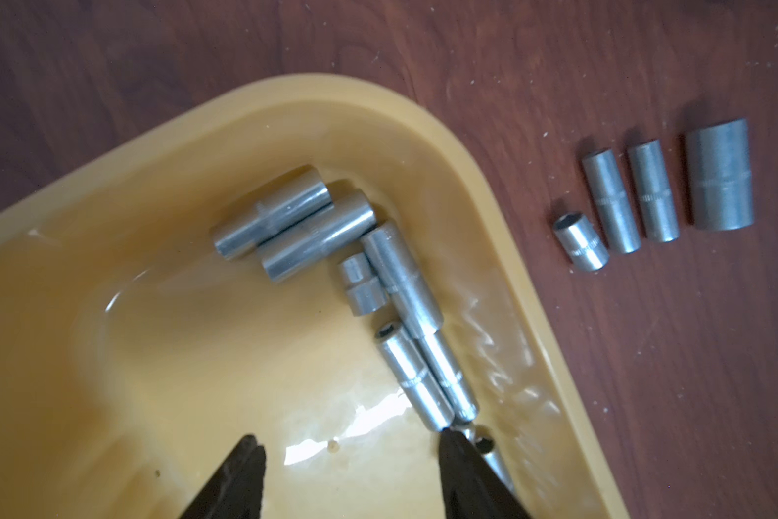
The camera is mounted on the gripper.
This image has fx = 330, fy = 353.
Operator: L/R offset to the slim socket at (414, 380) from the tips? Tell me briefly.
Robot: Estimate: 2.6 cm to the right.
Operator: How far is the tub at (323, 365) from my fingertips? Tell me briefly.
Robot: Estimated at 6.1 cm.
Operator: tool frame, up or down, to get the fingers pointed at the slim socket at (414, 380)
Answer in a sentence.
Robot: The gripper should go down.
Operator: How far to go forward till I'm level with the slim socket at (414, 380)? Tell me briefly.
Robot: 4.8 cm in the pointing direction.
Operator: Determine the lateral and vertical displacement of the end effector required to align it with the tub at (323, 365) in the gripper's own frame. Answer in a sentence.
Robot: You'd move 1.6 cm to the left and 2.7 cm down.
